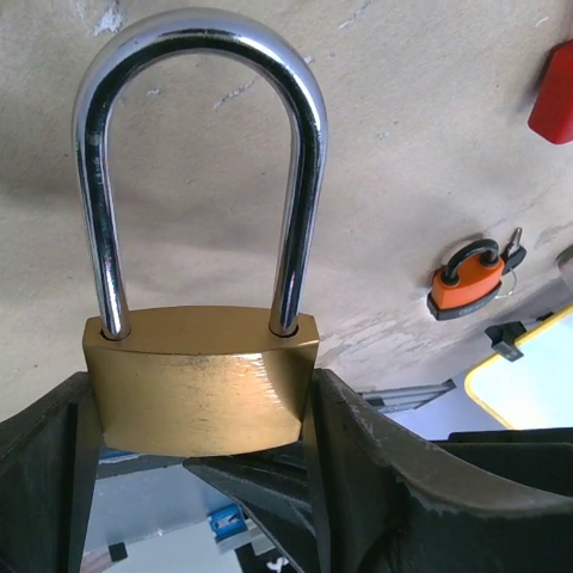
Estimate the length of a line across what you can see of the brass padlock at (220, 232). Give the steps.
Physical size ~ 4.6 cm
Opposite edges: (87, 232), (312, 232)
Apparent size = 312 - 87 = 225 px
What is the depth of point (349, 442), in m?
0.104
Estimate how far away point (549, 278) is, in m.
0.452
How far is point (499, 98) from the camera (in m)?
0.189
